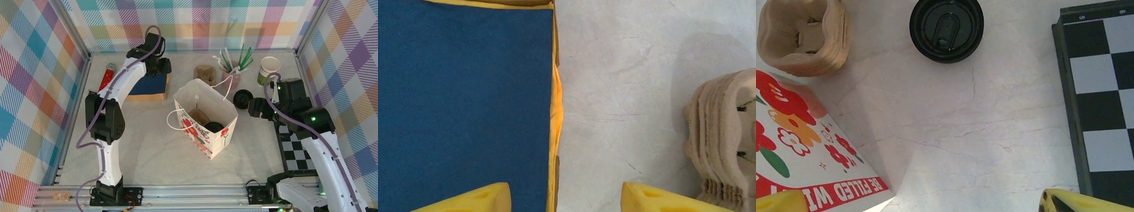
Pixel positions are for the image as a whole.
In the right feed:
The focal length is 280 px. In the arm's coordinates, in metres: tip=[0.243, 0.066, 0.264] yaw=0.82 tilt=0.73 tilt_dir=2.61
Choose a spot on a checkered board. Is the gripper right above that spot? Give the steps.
Checkered board: at (1111, 91)
Going straight down, the gripper lands at: (962, 180)
Error right in the image ≈ 0.159 m
Error up in the image ≈ 0.087 m
Image right, in the arm's axes = (cos(yaw), sin(yaw)) = (cos(0.82), sin(0.82)) = (0.682, 0.731)
Image up, in the arm's axes = (-sin(yaw), cos(yaw)) = (-0.731, 0.682)
Move = error right · image right + error up · image up = 0.159 · (0.682, 0.731) + 0.087 · (-0.731, 0.682) = (0.045, 0.176) m
New position = tip + move = (0.243, 0.066) + (0.045, 0.176) = (0.288, 0.242) m
Length of the move = √(0.045² + 0.176²) = 0.182 m
Lined up (within 0.02 m)? 0.182 ≥ 0.02, so no
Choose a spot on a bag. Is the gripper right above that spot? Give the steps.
Bag: at (760, 141)
Going straight down, the gripper lands at: (962, 180)
Error right in the image ≈ -0.129 m
Error up in the image ≈ 0.033 m
Image right, in the arm's axes = (cos(yaw), sin(yaw)) = (cos(0.82), sin(0.82)) = (0.682, 0.731)
Image up, in the arm's axes = (-sin(yaw), cos(yaw)) = (-0.731, 0.682)
Move = error right · image right + error up · image up = -0.129 · (0.682, 0.731) + 0.033 · (-0.731, 0.682) = (-0.112, -0.072) m
New position = tip + move = (0.243, 0.066) + (-0.112, -0.072) = (0.131, -0.006) m
Length of the move = √((-0.112)² + (-0.072)²) = 0.133 m
Lined up (within 0.02 m)? 0.133 ≥ 0.02, so no
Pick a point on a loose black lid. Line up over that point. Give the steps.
Loose black lid: at (946, 24)
Going straight down, the gripper lands at: (962, 180)
Error right in the image ≈ -0.009 m
Error up in the image ≈ 0.191 m
Image right, in the arm's axes = (cos(yaw), sin(yaw)) = (cos(0.82), sin(0.82)) = (0.682, 0.731)
Image up, in the arm's axes = (-sin(yaw), cos(yaw)) = (-0.731, 0.682)
Move = error right · image right + error up · image up = -0.009 · (0.682, 0.731) + 0.191 · (-0.731, 0.682) = (-0.146, 0.124) m
New position = tip + move = (0.243, 0.066) + (-0.146, 0.124) = (0.097, 0.190) m
Length of the move = √((-0.146)² + 0.124²) = 0.192 m
Lined up before moving (within 0.02 m)? 0.192 ≥ 0.02, so no
